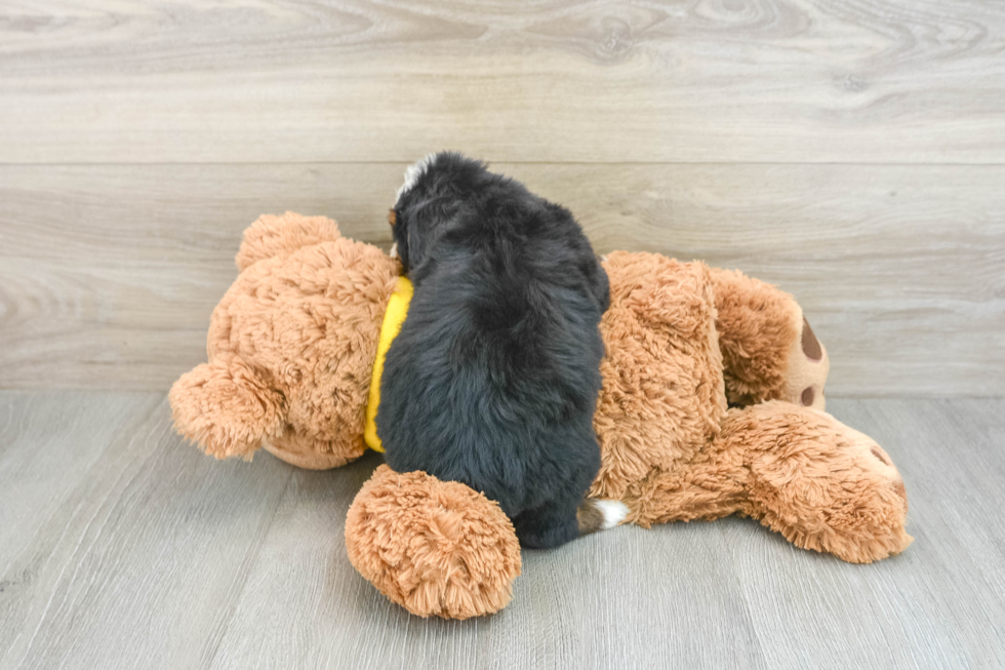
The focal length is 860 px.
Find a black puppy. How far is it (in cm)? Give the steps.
Position in the image: (497, 347)
Endpoints: (454, 153), (537, 544)
Size in pixels = sqrt((537 - 454)**2 + (544 - 153)**2) = 400 px
Actual size ~ 26.2 cm
Distance from the camera = focal length * actual size / size in pixels = 860 * 26.2 / 400 = 56.3 cm
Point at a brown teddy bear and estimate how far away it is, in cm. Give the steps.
Position in the image: (652, 412)
Endpoints: (191, 371), (888, 459)
Size in pixels = sqrt((888 - 191)**2 + (459 - 371)**2) = 703 px
Actual size ~ 50.8 cm
Distance from the camera = focal length * actual size / size in pixels = 860 * 50.8 / 703 = 62.1 cm
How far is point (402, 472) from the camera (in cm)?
57.0
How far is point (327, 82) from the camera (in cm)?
68.4
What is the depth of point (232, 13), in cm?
66.7
